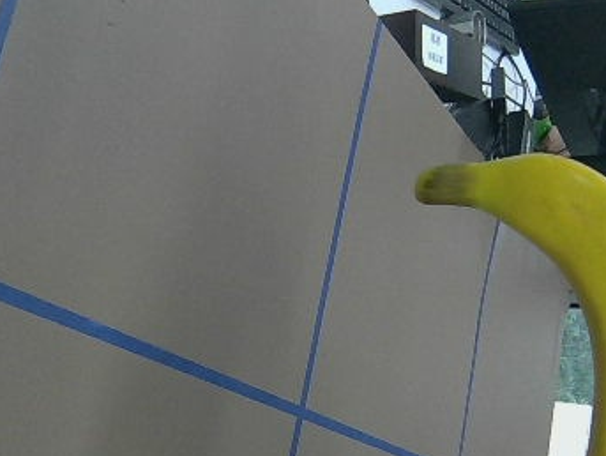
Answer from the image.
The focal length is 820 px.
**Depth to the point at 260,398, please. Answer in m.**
0.663 m

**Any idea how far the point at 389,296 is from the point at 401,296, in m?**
0.030 m

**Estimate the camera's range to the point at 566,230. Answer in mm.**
339 mm

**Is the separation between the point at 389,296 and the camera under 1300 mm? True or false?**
true

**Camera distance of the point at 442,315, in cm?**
98.9 cm

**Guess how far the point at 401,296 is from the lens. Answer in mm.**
892 mm

